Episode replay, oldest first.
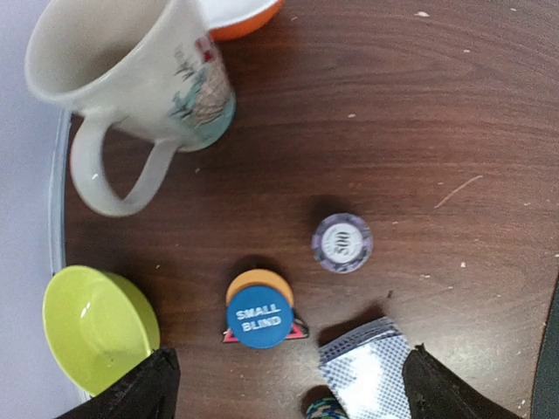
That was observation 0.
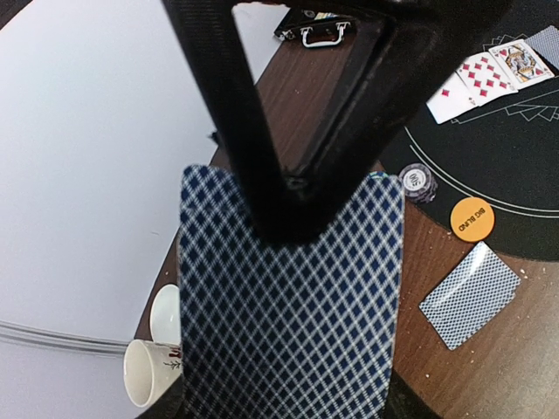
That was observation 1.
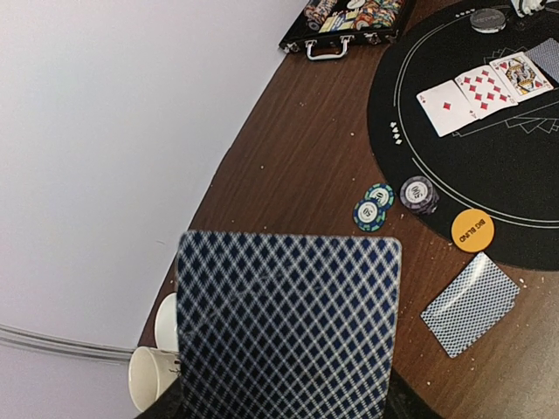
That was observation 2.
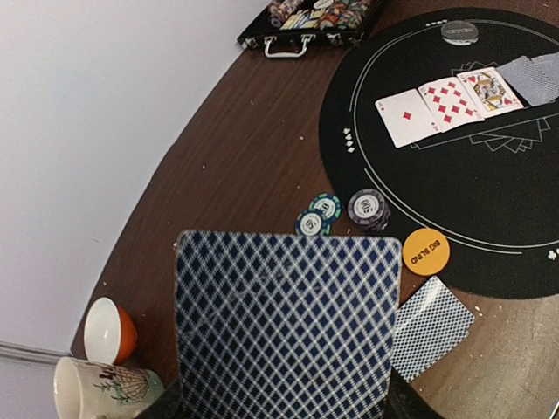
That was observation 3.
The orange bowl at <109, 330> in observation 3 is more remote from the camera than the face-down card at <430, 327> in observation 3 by 0.16 metres.
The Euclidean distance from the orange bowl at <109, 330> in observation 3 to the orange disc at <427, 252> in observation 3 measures 0.48 metres.
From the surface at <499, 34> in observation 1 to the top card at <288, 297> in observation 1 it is 0.48 metres.
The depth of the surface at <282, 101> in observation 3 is 0.46 metres.
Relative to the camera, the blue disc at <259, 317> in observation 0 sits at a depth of 0.20 metres.
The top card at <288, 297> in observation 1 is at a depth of 0.07 metres.
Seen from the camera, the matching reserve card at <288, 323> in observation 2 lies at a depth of 0.07 metres.
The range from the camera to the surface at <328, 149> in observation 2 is 0.45 metres.
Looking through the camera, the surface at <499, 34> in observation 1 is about 0.29 metres away.
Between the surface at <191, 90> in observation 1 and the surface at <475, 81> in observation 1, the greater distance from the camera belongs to the surface at <191, 90> in observation 1.
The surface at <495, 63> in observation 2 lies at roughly 0.31 metres from the camera.
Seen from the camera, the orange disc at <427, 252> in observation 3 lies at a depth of 0.27 metres.
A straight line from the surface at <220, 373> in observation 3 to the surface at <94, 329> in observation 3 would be 0.47 metres long.
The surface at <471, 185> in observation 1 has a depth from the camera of 0.28 metres.
